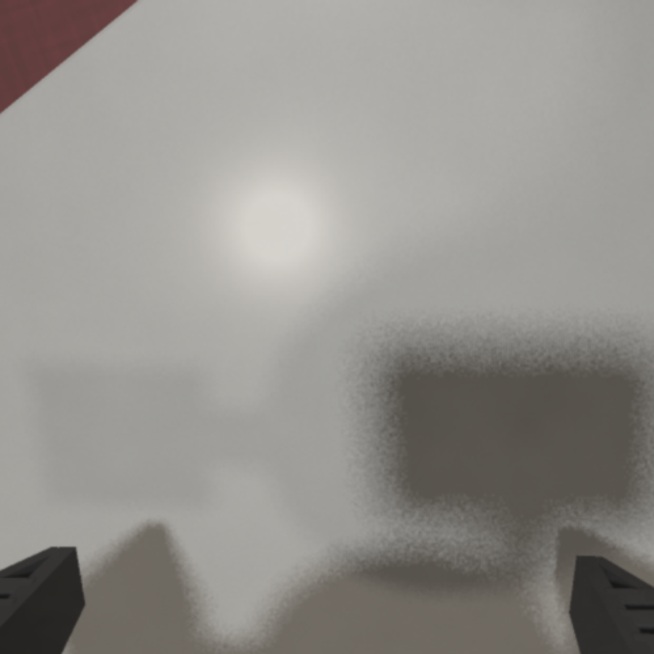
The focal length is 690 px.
### Move the end effector until it points at the box near [388, 347] — how far in each direction, sideways and vertical?
Right by 1.1 centimeters and up by 3.4 centimeters.

### How far do I shift left or right to line up with the point at [264, 598]?
Left by 1.9 centimeters.

### In camera terms, does the TCP go up or down to point at the point at [456, 308]?
Up.

### Could you work out the full three-part move from my fingertips to the point at [134, 591]?
Left by 5.2 centimeters, down by 3.2 centimeters and forward by 3.5 centimeters.

### 6 centimeters forward along the gripper axis — would that still leave it short of the box near [388, 347]? Answer yes or no.
No.

